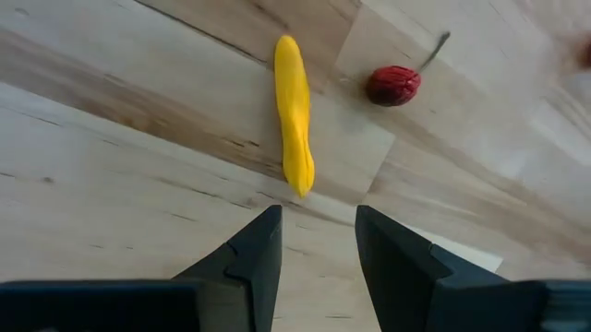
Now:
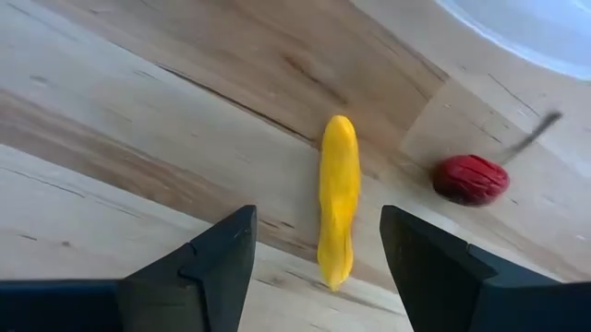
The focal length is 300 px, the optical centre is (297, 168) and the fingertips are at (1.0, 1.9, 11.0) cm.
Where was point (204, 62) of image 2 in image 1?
out of view
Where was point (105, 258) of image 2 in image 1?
[86, 193]
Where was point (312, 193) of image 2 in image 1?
[271, 111]
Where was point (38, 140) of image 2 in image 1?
[22, 71]
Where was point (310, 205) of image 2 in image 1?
[271, 122]
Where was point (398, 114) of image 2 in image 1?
[330, 38]
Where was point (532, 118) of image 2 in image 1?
[429, 37]
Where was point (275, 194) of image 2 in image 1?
[239, 114]
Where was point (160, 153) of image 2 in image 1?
[136, 79]
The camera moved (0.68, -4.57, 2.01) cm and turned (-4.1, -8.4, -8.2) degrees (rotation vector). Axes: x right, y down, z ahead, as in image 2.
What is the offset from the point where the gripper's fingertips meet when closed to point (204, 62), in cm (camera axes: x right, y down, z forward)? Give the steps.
In image 1: out of view, so can't triangulate
Depth ≈ 9.1 cm
Right of the camera = (x − centre x) × depth ÷ focal length = (204 − 297) × 9.1 ÷ 300 = -2.8 cm
Down from the camera = (y − centre y) × depth ÷ focal length = (62 − 168) × 9.1 ÷ 300 = -3.2 cm
Offset = (right, down, depth) − fingertips = (-2.8, -3.2, 9.1) − (1.0, 1.9, 11.0) = (-3.8, -5.1, -1.9) cm
Would the fingertips close on that exact spot? no
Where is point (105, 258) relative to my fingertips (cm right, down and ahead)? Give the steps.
In image 1: (86, 193)
Lens distortion: small
Corrected for the turn = (86, 193) rotated by (4.1, 8.4, 8.2) degrees = (146, 146)
Parallax in y = 146 − 258 = -112 px
Pixels from centre = 146 − 168 = -22 px
Depth = (focal length × move down − pixels from centre × move ahead) ÷ parallax = (300 × (-4.57) − (-22) × 2.01) ÷ (-112) = (-1371 − (-44.22)) ÷ (-112) = -1326.78 ÷ (-112) = 11.8 cm
Right of the camera = (x − centre x) × depth ÷ focal length = (105 − 297) × 11.8 ÷ 300 = -7.6 cm
Down from the camera = (y − centre y) × depth ÷ focal length = (258 − 168) × 11.8 ÷ 300 = 3.5 cm
Offset = (right, down, depth) − fingertips = (-7.6, 3.5, 11.8) − (1.0, 1.9, 11.0) = (-8.6, 1.6, 0.8) cm
Would the fingertips close on that exact spot? no
